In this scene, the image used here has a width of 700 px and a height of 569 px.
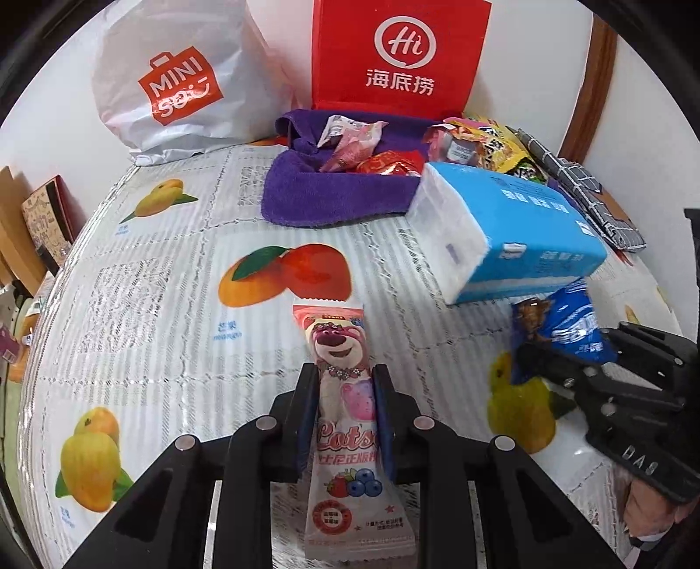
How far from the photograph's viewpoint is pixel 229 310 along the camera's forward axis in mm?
143

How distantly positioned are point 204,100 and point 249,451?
13.22 inches

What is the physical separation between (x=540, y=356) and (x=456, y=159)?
18.6cm

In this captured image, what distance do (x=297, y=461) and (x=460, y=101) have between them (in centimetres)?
44.4

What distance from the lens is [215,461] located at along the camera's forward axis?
0.209 feet

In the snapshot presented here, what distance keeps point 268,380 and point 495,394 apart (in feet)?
0.39

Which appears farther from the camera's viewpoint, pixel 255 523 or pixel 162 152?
pixel 162 152

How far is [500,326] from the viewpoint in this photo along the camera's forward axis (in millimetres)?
152

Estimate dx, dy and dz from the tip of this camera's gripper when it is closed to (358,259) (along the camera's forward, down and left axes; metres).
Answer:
(0.043, -0.064, -0.009)

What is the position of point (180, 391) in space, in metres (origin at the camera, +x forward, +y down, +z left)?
(0.112, 0.044, 0.082)

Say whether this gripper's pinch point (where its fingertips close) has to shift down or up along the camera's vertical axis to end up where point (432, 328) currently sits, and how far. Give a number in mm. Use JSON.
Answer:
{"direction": "up", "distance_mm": 21}

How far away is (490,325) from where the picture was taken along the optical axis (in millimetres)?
152

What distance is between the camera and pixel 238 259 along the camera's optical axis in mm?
166

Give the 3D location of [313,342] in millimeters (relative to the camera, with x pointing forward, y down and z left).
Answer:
(117, 17, 14)

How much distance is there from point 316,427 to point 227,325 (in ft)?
0.26

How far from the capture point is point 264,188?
0.606 ft

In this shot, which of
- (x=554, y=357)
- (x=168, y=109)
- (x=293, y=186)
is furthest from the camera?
(x=168, y=109)

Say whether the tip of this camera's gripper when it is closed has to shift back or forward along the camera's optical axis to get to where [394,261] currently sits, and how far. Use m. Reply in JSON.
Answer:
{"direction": "forward", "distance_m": 0.045}

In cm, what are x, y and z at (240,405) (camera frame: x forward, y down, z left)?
(11.3, 4.7, 4.9)

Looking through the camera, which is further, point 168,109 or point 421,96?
point 421,96

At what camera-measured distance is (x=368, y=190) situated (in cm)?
17.6

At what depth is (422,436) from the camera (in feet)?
0.23

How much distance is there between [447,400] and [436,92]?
386 mm

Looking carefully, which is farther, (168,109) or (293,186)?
(168,109)

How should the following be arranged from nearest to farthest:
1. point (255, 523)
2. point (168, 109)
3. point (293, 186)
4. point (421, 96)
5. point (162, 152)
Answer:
1. point (255, 523)
2. point (293, 186)
3. point (168, 109)
4. point (162, 152)
5. point (421, 96)

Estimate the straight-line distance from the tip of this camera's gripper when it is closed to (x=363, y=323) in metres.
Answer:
0.03

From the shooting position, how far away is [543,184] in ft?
0.70
